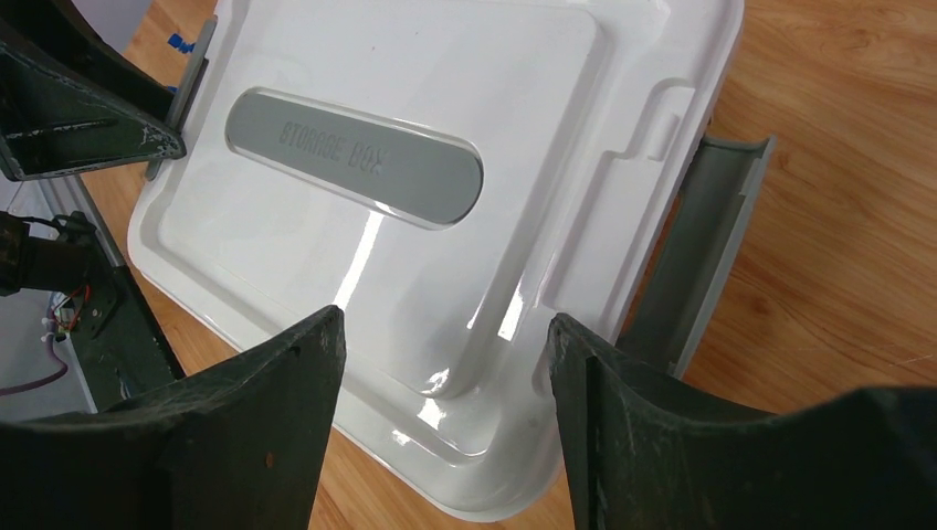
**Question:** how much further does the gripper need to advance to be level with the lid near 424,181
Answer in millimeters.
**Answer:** 60 millimeters

